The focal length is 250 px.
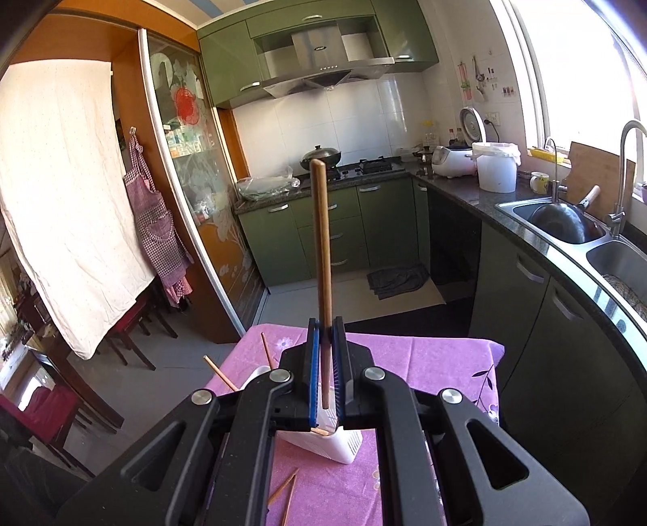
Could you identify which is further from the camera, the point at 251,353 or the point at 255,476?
the point at 251,353

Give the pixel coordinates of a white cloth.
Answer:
(69,182)

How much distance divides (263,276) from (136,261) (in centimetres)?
108.3

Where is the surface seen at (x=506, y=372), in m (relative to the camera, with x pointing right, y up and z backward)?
(0.716, -0.406, -0.704)

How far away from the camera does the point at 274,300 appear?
80.23 inches

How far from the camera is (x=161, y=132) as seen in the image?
3.025 ft

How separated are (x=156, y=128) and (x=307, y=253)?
1368 millimetres

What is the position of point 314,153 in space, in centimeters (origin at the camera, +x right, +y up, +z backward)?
(-4.9, 83.2, -169.1)

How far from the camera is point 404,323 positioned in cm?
147.1

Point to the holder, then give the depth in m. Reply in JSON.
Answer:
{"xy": [335, 442], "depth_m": 0.226}

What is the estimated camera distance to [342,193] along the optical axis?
1651mm

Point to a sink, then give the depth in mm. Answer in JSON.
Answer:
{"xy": [522, 211], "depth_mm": 696}

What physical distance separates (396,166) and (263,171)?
1.15 metres

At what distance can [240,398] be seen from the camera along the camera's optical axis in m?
0.07

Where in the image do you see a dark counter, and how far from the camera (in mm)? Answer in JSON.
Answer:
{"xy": [476, 194], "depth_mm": 920}

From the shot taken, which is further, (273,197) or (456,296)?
(273,197)

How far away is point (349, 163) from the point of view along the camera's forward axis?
80.46 inches

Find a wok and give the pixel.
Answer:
(322, 156)

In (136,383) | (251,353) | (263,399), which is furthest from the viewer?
(136,383)

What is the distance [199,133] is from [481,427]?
1.82 m

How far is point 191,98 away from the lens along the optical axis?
1219mm

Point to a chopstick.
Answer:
(322,235)

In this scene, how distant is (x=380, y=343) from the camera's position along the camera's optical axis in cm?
50.6
